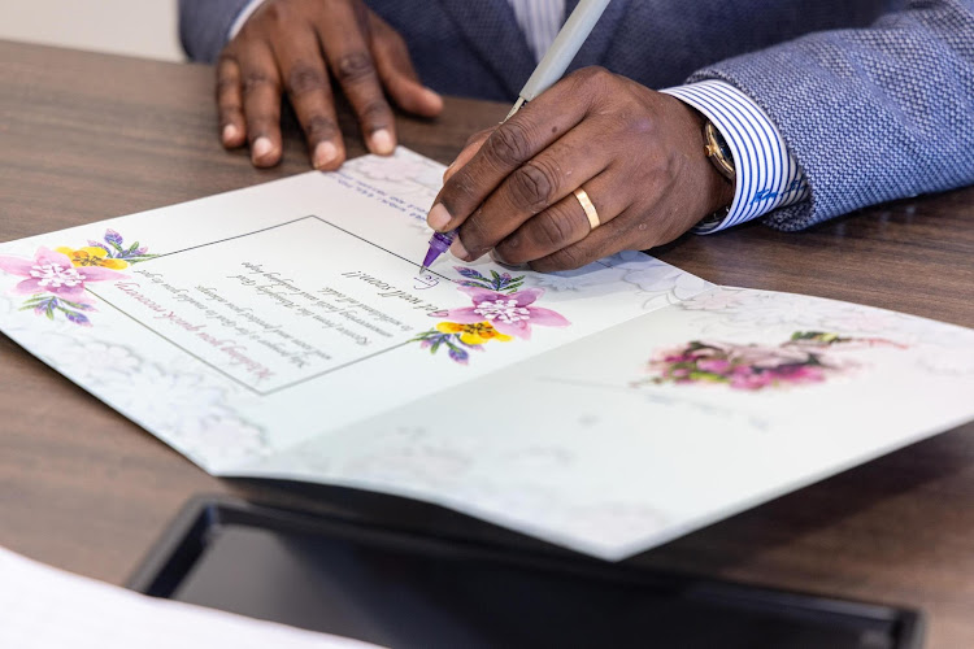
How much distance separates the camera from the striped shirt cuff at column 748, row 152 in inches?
~30.4 inches.

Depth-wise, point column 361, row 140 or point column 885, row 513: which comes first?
Point column 885, row 513.

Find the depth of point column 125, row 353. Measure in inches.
~25.1 inches.

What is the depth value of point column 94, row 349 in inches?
~25.2 inches.

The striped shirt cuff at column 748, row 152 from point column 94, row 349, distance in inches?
~12.9 inches.

